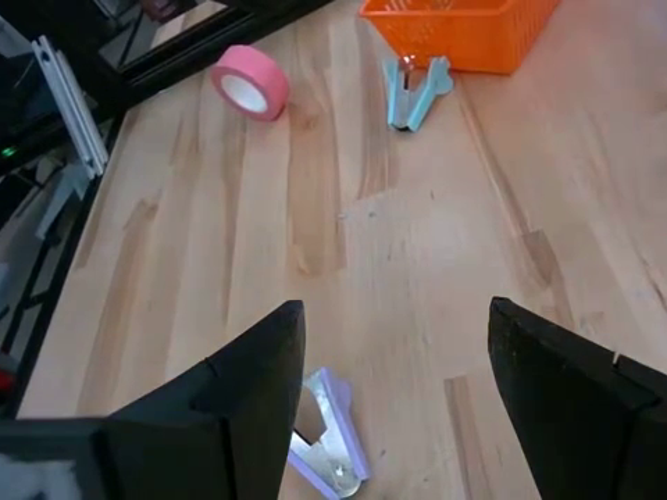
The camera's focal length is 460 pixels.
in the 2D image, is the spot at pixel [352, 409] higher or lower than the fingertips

lower

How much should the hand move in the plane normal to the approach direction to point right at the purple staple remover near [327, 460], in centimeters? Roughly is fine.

left by 3; down by 10

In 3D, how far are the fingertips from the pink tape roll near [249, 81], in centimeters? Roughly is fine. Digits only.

31

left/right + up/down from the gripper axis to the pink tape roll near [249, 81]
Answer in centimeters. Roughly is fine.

left by 10; up by 5

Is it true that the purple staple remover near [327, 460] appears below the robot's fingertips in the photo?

yes

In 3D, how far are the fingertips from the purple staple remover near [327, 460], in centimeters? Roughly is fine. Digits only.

12

